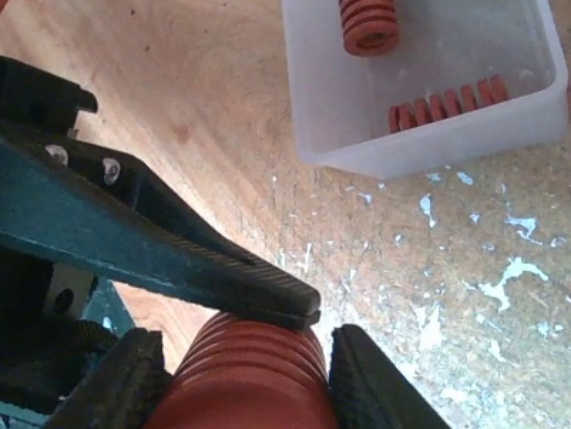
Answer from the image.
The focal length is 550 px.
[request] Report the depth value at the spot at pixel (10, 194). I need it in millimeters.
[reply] 102
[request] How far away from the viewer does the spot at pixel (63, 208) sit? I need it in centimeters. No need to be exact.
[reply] 10
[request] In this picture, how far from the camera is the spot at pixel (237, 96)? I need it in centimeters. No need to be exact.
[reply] 37
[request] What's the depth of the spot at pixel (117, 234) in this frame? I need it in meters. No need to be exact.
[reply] 0.10
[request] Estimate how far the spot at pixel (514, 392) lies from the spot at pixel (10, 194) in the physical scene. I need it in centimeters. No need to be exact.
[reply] 23
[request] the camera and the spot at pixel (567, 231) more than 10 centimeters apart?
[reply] yep
